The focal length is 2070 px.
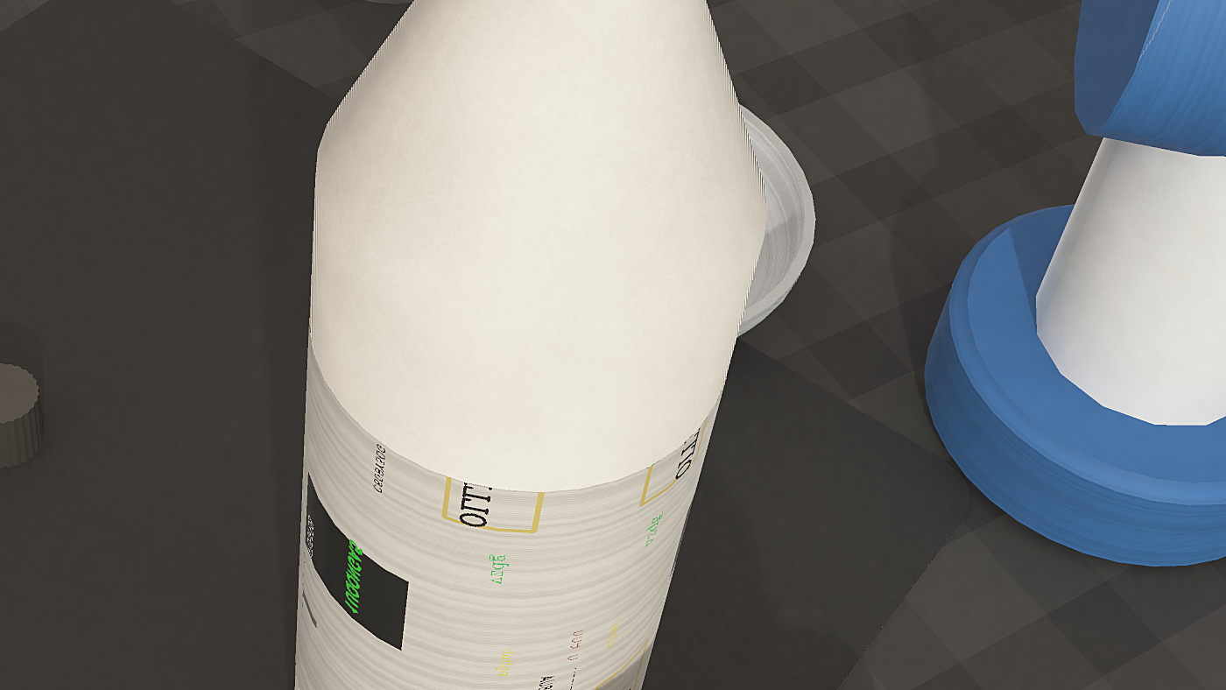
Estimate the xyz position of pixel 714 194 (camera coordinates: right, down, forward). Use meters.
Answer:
(0.016, -0.024, 0.325)

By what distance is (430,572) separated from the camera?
1.213 ft

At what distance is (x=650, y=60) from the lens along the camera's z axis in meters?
0.306

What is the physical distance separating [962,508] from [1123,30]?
14.9cm

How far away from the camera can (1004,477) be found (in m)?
0.543

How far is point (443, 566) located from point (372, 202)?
0.076m

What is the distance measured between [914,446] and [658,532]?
0.202 metres

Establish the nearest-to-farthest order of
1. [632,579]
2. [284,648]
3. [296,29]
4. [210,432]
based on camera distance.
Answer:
[632,579] < [284,648] < [210,432] < [296,29]

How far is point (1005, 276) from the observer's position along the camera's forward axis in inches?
22.21

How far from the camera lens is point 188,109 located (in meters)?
0.614

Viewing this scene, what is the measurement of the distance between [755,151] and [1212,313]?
15.0 centimetres

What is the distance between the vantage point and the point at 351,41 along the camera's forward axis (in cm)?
64.5

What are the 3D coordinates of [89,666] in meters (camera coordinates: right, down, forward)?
(-0.123, 0.076, 0.486)

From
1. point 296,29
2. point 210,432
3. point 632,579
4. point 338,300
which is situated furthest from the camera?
point 296,29

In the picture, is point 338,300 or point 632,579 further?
point 632,579

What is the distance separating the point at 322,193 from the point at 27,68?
31.3 centimetres

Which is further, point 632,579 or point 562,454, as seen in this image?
point 632,579

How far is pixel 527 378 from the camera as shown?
327mm

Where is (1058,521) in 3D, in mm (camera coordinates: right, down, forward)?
(116, 46, 540)

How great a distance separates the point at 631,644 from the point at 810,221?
0.646 ft

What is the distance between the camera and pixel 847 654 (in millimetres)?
517

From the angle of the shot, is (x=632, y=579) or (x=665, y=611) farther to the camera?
(x=665, y=611)

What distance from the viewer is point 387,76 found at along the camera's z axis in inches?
12.72
